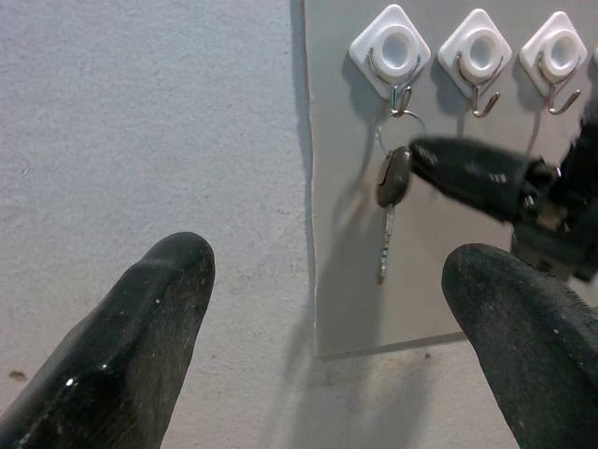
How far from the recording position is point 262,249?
9.74 inches

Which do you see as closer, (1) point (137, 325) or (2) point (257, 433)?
(1) point (137, 325)

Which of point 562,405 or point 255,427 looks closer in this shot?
point 562,405

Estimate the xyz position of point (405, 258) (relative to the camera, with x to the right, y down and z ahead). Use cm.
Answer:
(7.4, 2.5, 27.3)

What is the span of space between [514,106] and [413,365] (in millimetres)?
208

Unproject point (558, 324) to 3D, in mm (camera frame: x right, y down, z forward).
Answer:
(43, 17, 64)

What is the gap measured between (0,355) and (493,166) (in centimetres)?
29.5

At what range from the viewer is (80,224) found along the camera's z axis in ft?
0.712

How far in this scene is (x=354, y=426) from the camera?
305 millimetres

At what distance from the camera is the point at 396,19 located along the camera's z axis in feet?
0.739

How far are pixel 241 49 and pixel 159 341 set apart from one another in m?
0.190

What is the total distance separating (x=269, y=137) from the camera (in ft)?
0.755

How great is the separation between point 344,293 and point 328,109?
0.125 m

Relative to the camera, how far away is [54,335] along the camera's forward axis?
0.748 ft

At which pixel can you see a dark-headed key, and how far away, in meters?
(392, 179), 0.214 meters

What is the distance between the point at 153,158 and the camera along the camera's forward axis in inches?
8.56

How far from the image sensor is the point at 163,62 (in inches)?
8.15

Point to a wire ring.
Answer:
[403,126]

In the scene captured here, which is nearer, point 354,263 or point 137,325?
point 137,325
